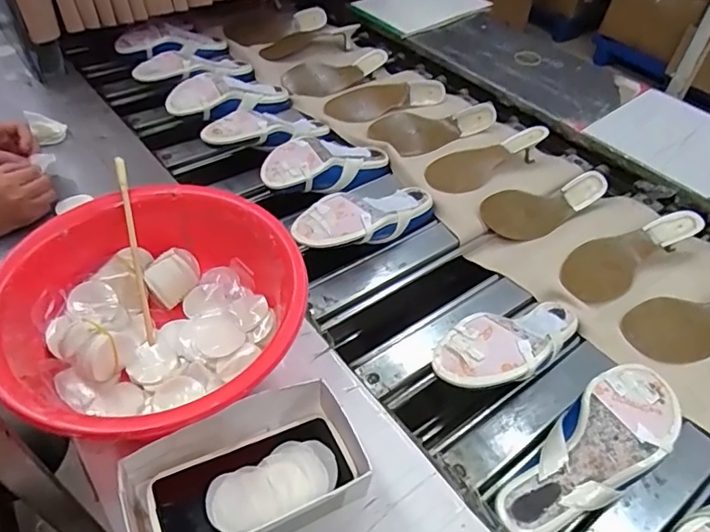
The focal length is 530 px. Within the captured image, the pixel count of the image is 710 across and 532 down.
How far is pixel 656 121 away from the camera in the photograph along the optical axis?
947 millimetres

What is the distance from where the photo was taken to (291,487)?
1.461 feet

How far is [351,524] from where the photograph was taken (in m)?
0.453

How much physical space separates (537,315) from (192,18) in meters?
1.116

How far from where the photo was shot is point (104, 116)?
90.6 cm

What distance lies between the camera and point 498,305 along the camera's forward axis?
69.0cm

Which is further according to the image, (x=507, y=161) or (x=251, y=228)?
(x=507, y=161)

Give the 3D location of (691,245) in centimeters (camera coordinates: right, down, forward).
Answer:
(49.5, -3.1, 77.5)

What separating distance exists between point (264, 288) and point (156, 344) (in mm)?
127

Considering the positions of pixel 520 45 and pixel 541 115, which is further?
pixel 520 45

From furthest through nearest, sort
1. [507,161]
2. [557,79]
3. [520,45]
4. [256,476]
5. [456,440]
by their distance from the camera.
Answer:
[520,45] > [557,79] > [507,161] > [456,440] > [256,476]

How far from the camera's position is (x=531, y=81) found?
3.418 feet

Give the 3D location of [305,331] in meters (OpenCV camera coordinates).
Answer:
(-0.055, 0.073, 0.587)

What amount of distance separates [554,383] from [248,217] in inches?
15.53

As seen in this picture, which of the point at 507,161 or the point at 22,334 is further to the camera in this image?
the point at 507,161

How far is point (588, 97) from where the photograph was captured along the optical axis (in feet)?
3.275

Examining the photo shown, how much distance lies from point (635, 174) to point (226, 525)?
0.812 m

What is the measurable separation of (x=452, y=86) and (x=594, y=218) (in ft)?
1.474

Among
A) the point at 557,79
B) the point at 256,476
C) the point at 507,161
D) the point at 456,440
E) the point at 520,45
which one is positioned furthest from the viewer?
the point at 520,45

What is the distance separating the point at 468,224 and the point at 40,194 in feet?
1.929

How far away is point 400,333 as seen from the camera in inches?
25.55

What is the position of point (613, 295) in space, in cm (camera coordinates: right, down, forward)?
(34.8, 3.9, 70.8)

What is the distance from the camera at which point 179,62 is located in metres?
0.971
